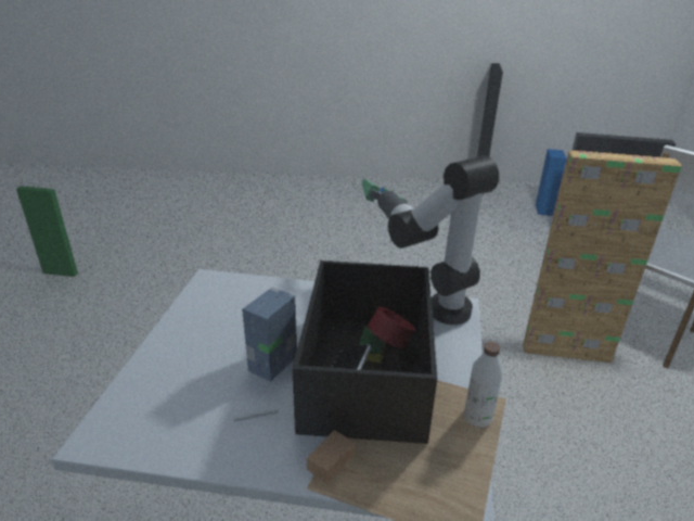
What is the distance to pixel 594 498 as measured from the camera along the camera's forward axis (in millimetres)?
1809

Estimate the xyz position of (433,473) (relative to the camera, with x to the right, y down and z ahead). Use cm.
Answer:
(15.8, 39.0, 97.7)

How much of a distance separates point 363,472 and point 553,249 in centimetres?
150.3

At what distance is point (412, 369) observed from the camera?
1210 millimetres

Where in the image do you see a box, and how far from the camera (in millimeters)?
(330,456), 968 millimeters

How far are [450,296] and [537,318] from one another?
46.31 inches

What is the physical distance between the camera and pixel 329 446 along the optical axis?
3.238 ft

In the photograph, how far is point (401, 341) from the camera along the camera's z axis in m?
1.189

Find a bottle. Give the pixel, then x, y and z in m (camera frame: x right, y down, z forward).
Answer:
(484, 386), at (0.263, 0.242, 1.019)

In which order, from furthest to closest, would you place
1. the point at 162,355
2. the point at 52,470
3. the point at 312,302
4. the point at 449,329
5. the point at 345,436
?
1. the point at 52,470
2. the point at 449,329
3. the point at 162,355
4. the point at 312,302
5. the point at 345,436

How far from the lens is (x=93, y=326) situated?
258.3 centimetres

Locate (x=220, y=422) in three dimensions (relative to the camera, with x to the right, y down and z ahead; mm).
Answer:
(-249, 322, 1077)

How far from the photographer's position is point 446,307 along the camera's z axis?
1360 mm

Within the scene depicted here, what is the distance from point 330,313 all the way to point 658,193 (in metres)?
1.420

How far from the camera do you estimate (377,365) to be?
4.007ft

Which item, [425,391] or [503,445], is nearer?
[425,391]

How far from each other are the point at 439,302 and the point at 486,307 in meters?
1.472

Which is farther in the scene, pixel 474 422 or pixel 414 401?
pixel 474 422

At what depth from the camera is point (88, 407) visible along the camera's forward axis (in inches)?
84.51
